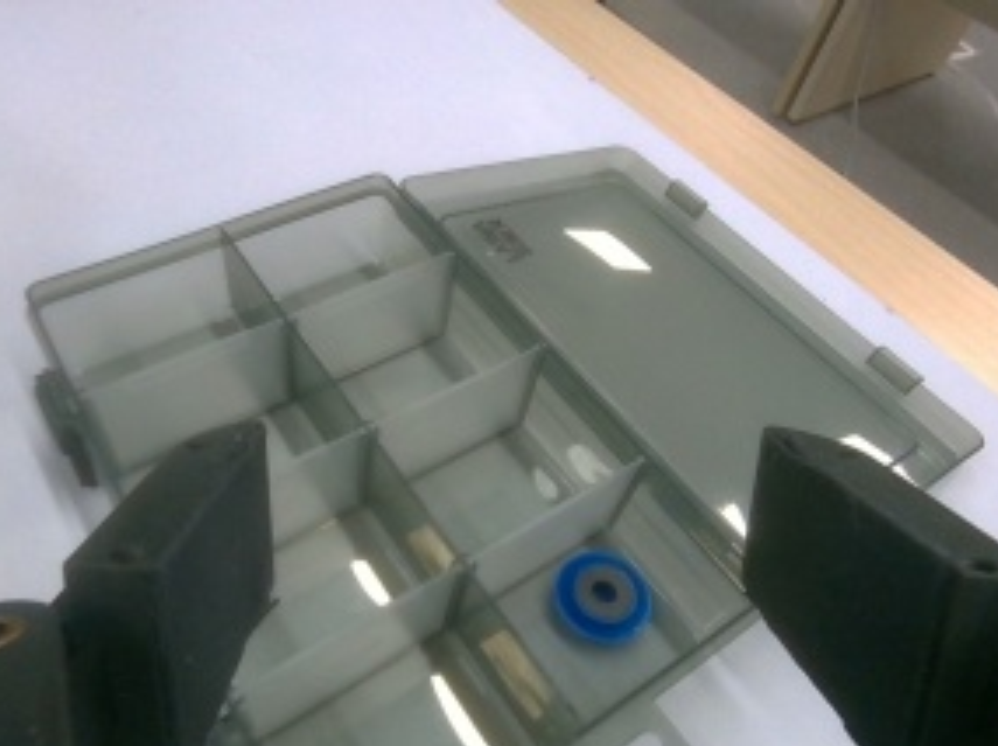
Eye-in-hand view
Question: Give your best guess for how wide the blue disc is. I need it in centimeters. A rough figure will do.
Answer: 3 cm

